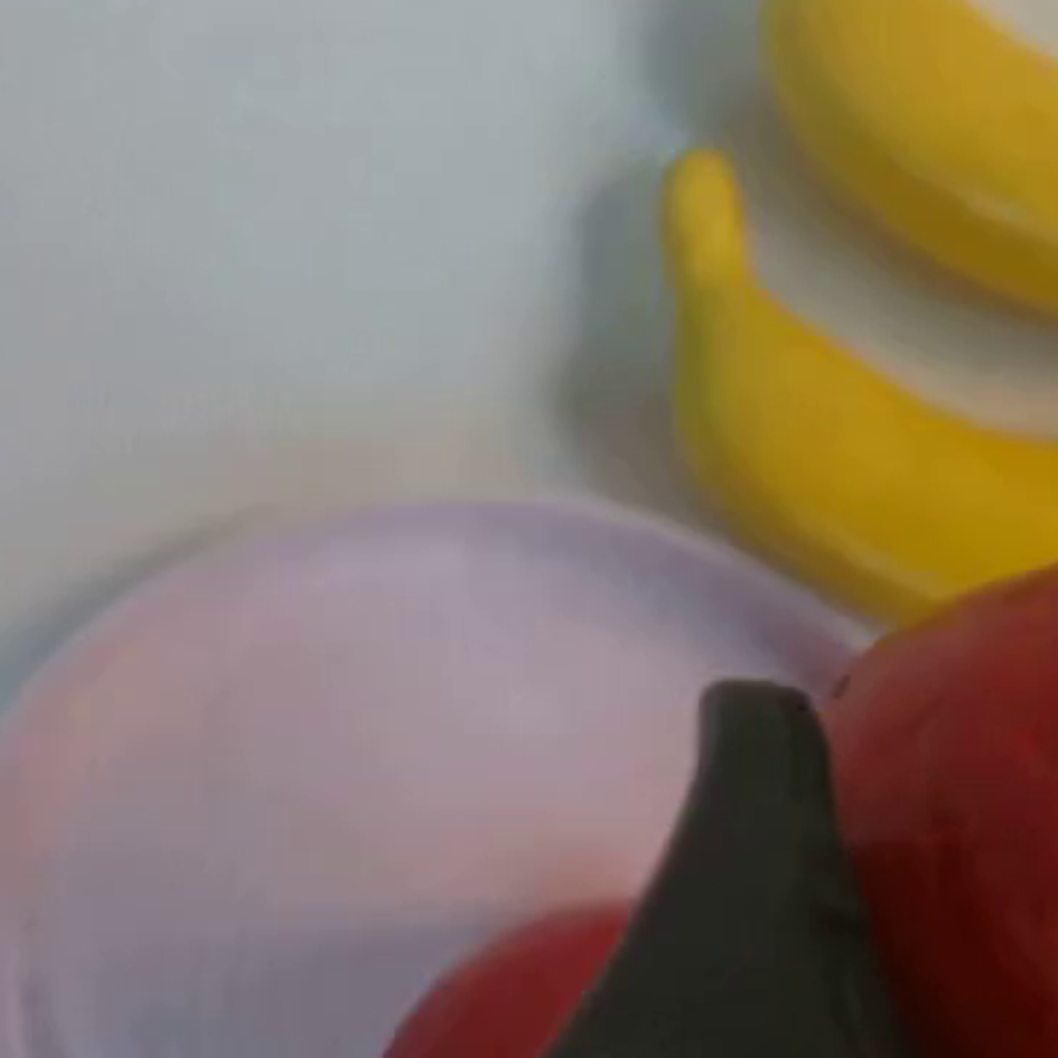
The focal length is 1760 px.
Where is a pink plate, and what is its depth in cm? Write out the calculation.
Position in the image: (372, 737)
Endpoints: (146, 588), (455, 954)
Size in the image = √((455 - 146)² + (954 - 588)²) = 479 px
Actual size ≈ 8.3 cm
Depth = focal length · actual size / size in the image = 1760 · 8.3 / 479 = 30.5 cm
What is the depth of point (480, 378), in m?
0.304
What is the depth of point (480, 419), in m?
0.304
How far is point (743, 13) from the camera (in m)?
0.299
